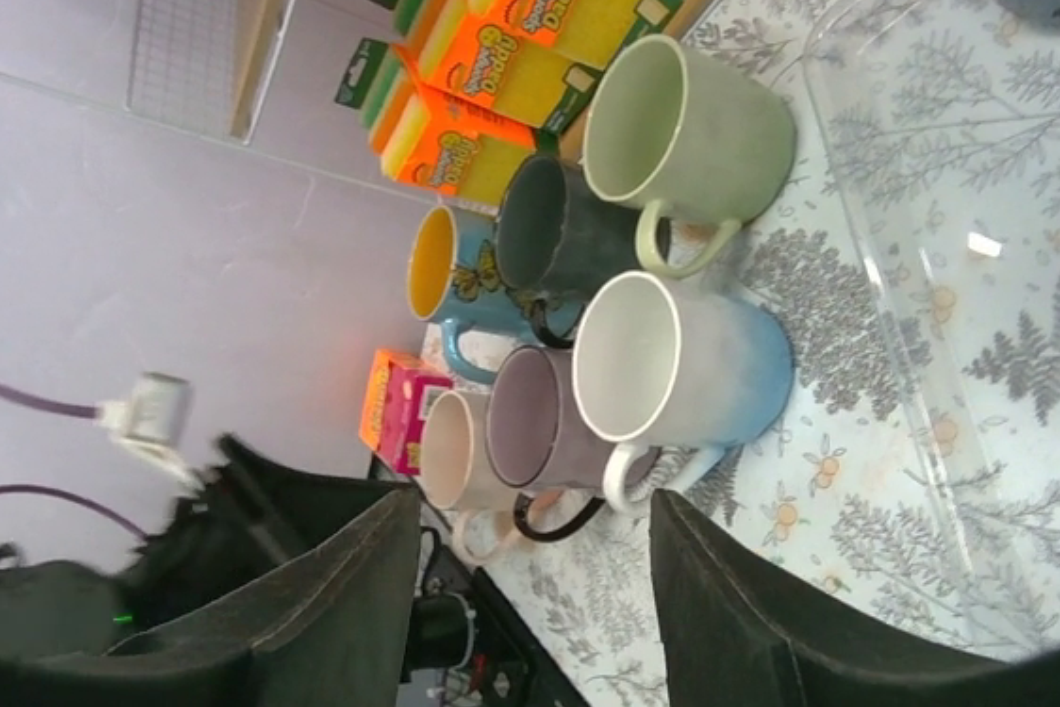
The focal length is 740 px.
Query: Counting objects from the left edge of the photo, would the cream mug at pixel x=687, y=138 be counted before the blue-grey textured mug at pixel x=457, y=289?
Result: no
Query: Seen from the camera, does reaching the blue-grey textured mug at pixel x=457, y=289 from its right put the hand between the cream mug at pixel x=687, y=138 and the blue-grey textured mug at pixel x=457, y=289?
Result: yes
